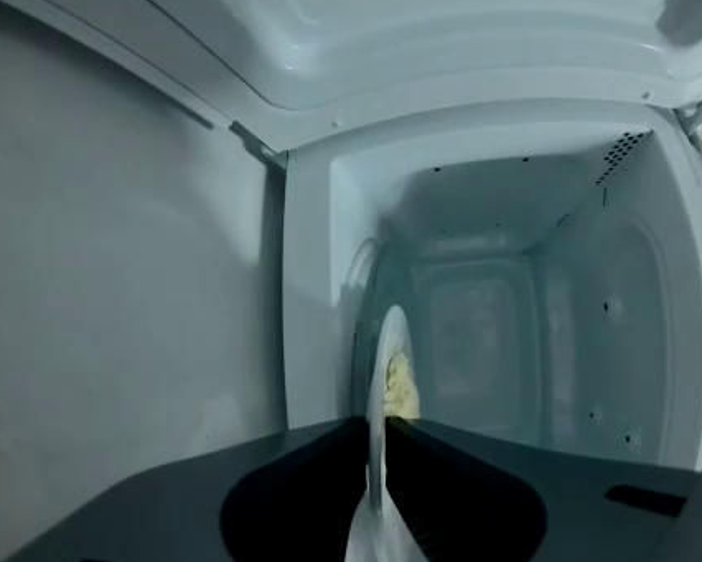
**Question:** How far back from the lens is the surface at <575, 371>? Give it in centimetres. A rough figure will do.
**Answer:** 20

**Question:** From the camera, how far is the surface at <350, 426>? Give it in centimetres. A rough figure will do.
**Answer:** 9

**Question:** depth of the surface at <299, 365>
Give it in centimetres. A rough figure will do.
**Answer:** 11

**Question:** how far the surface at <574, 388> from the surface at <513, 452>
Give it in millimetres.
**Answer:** 254

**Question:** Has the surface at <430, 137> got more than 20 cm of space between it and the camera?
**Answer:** no

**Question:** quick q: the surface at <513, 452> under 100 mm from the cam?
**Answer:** yes

